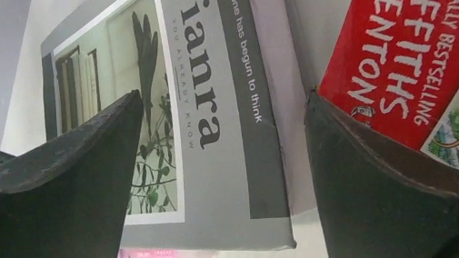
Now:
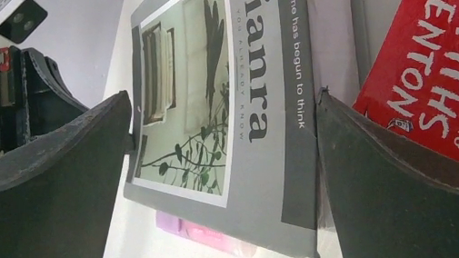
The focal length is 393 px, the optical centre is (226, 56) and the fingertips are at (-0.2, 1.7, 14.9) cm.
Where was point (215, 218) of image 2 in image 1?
[172, 235]
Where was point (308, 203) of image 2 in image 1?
[277, 192]
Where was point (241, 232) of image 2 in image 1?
[206, 240]
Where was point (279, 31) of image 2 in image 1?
[222, 33]
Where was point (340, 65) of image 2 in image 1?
[286, 58]
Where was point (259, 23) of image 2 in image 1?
[199, 29]
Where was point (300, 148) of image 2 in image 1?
[260, 141]
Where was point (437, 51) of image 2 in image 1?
[390, 41]
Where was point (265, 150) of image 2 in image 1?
[221, 152]
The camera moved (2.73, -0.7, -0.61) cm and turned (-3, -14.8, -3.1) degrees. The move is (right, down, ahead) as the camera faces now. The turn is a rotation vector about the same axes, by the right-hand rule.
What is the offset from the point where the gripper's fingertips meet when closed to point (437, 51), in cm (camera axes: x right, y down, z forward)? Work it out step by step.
Same point in image 1: (390, 41)
Lens distortion: small
With the camera's turn undone = (390, 41) rotated by (3, 14.8, 3.1) degrees = (529, 30)
Disparity in x = 529 - 437 = 92 px
Pixels from centre = 529 - 226 = 303 px
Depth = (focal length * move right - pixels from centre * move ahead) / disparity = (393 * 2.73 - 303 * (-0.61)) / 92 = (1072.89 - (-184.83)) / 92 = 1257.72 / 92 = 13.7 cm
Right of the camera = (x - centre x) * depth / focal length = (437 - 226) * 13.7 / 393 = 7.4 cm
Down from the camera = (y - centre y) * depth / focal length = (51 - 56) * 13.7 / 393 = -0.2 cm
Offset = (right, down, depth) - fingertips = (7.4, -0.2, 13.7) - (-0.2, 1.7, 14.9) = (7.6, -1.9, -1.2) cm
Is that point where the fingertips would close? no
